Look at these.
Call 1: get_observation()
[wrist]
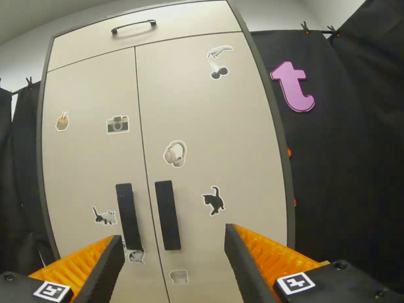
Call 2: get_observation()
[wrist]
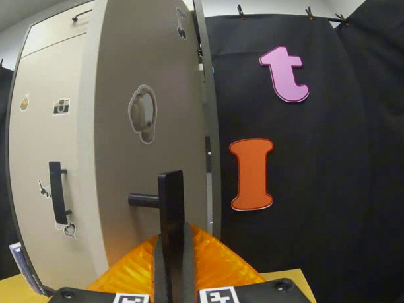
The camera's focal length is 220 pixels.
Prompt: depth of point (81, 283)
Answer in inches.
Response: 14.7 in.

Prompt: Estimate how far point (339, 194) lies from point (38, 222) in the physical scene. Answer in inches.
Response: 40.8 in.

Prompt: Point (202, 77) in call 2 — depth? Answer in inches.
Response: 13.9 in.

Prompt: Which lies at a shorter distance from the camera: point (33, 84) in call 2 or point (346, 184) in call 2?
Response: Point (33, 84) in call 2.

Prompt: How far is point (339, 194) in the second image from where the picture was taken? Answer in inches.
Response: 28.7 in.

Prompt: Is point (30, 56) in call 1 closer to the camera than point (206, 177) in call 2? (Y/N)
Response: N.

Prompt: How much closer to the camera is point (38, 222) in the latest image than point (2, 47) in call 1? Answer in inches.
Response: 38.6 in.

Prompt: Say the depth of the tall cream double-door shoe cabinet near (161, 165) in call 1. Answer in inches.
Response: 15.3 in.

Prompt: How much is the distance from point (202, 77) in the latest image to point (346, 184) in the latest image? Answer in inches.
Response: 30.5 in.

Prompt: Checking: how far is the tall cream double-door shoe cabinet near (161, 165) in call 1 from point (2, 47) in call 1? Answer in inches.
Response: 112.5 in.

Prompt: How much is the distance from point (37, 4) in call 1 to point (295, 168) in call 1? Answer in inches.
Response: 109.3 in.

